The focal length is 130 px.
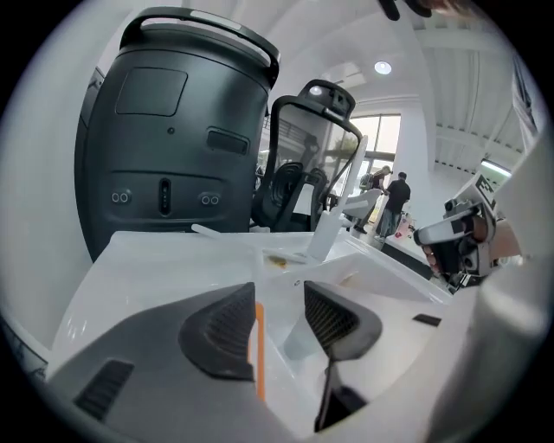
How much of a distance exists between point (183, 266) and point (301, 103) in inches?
26.70

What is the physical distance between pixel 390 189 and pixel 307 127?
2.91 m

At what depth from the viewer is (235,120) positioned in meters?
0.29

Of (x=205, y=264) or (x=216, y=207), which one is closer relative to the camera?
(x=205, y=264)

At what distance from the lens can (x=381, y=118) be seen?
326.7 centimetres

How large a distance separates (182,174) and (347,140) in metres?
0.72

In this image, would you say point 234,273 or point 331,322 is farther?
point 234,273

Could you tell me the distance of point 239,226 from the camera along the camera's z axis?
431mm

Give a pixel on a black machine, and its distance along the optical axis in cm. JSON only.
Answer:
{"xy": [172, 130], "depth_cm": 21.1}

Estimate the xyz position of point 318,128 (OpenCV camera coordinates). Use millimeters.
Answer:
(183, -414, 512)

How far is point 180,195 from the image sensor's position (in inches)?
10.81

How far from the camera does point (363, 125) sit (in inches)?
153.81

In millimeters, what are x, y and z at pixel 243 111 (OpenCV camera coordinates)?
(-94, -296, 292)

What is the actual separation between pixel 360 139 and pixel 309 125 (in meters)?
0.31

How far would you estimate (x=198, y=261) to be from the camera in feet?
0.61

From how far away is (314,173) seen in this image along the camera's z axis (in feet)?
2.09

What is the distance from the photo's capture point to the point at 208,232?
0.23 meters

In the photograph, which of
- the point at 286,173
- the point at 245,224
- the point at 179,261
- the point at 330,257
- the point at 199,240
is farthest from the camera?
the point at 286,173
